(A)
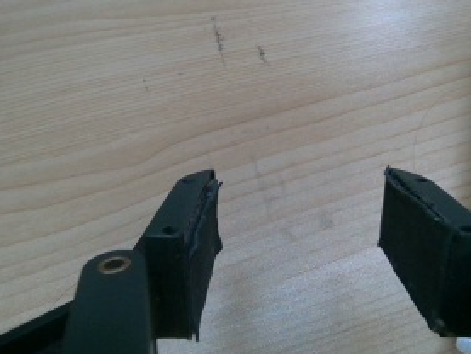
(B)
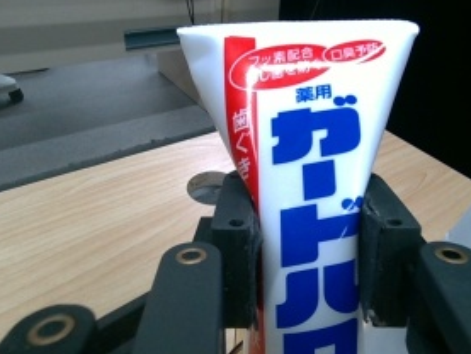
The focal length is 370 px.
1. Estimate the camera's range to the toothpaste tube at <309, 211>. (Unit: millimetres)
The toothpaste tube at <309, 211> lies at roughly 84mm from the camera.
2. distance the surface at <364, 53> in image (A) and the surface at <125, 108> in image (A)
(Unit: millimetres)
The surface at <125, 108> in image (A) lies at a distance from the surface at <364, 53> in image (A) of about 129mm.
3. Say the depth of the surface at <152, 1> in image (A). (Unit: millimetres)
In camera coordinates, the surface at <152, 1> in image (A) has a depth of 234mm.
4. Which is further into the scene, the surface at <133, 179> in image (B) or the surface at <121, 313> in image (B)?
Looking at the surface at <133, 179> in image (B) and the surface at <121, 313> in image (B), the one further back is the surface at <133, 179> in image (B).
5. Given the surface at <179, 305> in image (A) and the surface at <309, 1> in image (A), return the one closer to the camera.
Comparing how far the surface at <179, 305> in image (A) and the surface at <309, 1> in image (A) are from the camera, the nearer is the surface at <179, 305> in image (A).
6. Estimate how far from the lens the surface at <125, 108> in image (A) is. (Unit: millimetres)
The surface at <125, 108> in image (A) has a depth from the camera of 191mm.
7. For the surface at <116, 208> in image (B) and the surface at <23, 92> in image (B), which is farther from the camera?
Of the surface at <116, 208> in image (B) and the surface at <23, 92> in image (B), the more distant from the viewpoint is the surface at <23, 92> in image (B).
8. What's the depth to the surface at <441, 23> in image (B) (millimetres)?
In camera coordinates, the surface at <441, 23> in image (B) has a depth of 906mm.
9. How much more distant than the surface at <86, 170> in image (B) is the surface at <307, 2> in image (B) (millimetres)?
From the viewpoint, the surface at <307, 2> in image (B) is farther than the surface at <86, 170> in image (B) by approximately 935mm.
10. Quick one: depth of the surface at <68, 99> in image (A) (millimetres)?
Looking through the camera, the surface at <68, 99> in image (A) is about 199mm away.
